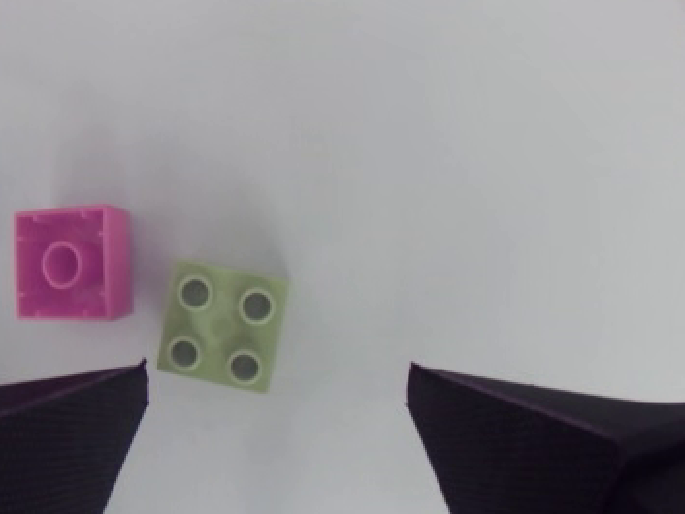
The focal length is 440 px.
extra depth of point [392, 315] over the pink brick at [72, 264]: 3 centimeters.
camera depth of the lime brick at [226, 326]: 11 centimeters.
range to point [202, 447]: 13 centimeters.
